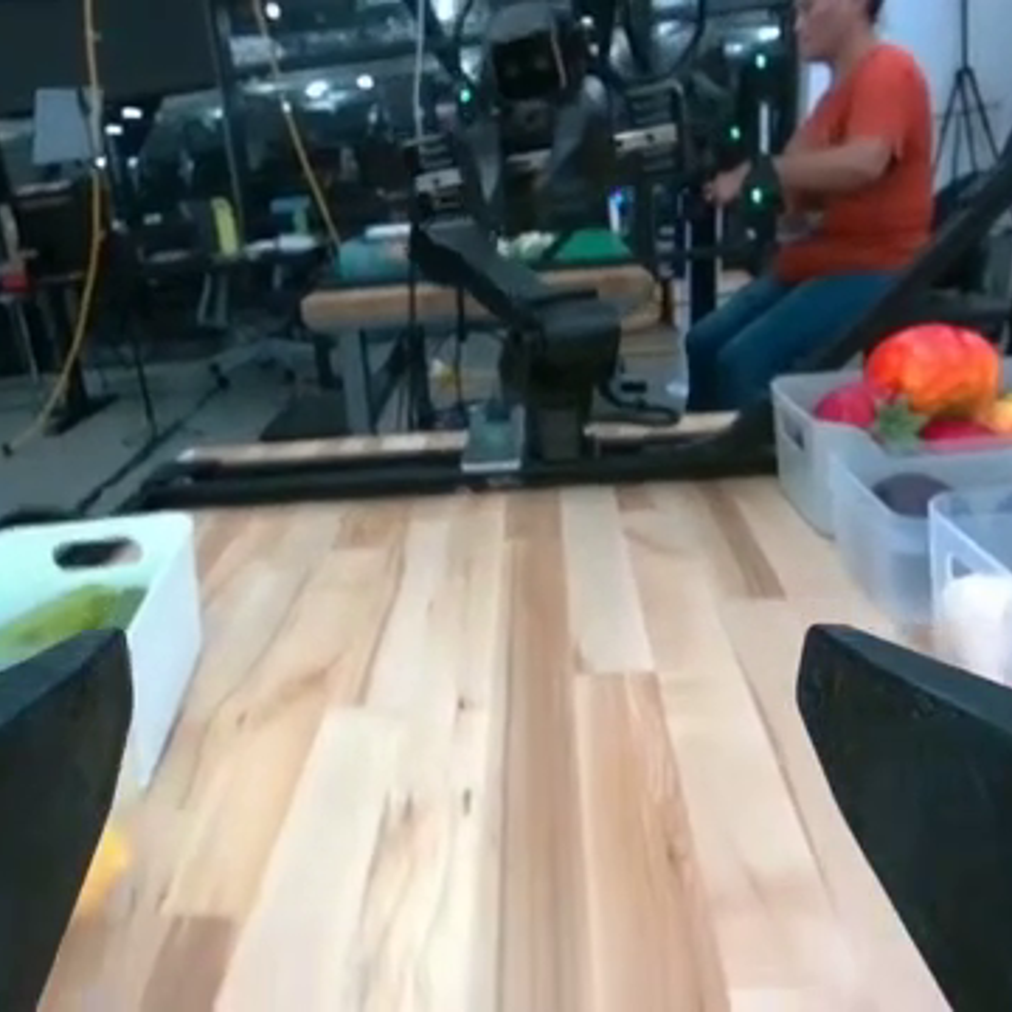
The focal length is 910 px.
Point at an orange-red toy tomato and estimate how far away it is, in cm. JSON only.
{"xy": [931, 364], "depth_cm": 59.9}
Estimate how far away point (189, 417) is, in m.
4.053
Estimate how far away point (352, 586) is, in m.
0.637
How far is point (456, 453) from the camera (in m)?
0.821
